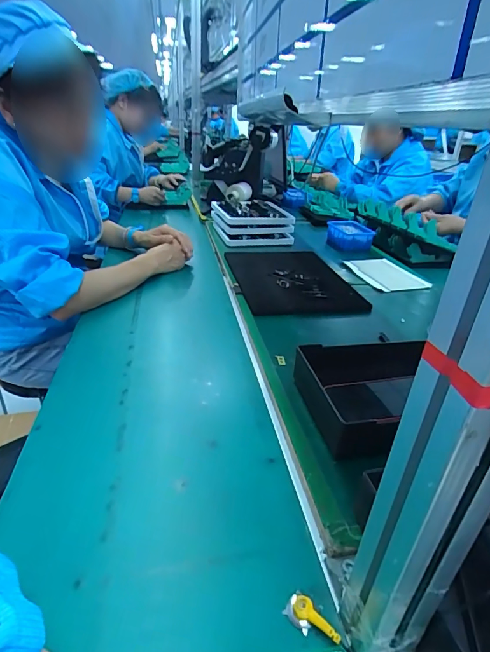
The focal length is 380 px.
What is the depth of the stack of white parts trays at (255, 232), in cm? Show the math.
Endpoints: (212, 224), (294, 223)
True size ≈ 25.7 cm
Size in the image = √((294 − 212)² + (224 − 223)²) = 82 px
Distance from the camera = focal length × true size / size in the image = 380 × 25.7 / 82 = 119.1 cm
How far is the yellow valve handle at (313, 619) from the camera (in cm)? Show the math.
Endpoints: (295, 593), (337, 645)
True size ≈ 5.2 cm
Size in the image = √((337 − 295)² + (645 − 593)²) = 67 px
Distance from the camera = focal length × true size / size in the image = 380 × 5.2 / 67 = 29.5 cm
